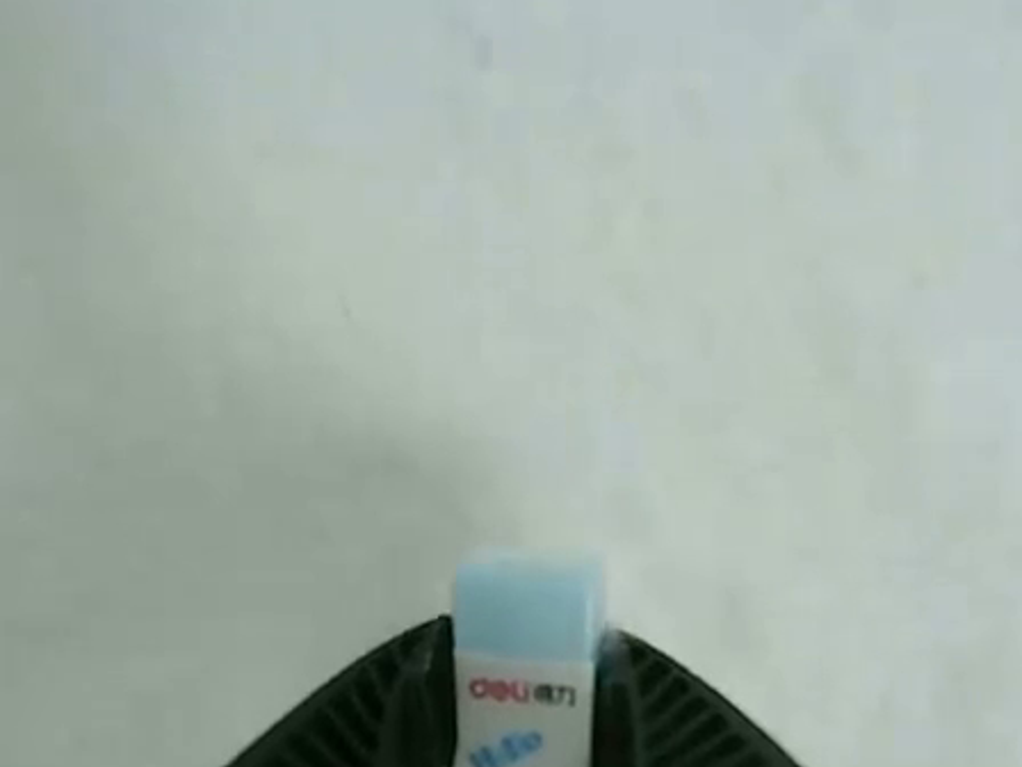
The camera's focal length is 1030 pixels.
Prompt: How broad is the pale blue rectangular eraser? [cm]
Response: About 1.3 cm

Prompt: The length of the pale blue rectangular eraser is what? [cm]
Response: About 1.9 cm

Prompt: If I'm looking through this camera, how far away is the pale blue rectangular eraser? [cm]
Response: About 12.9 cm

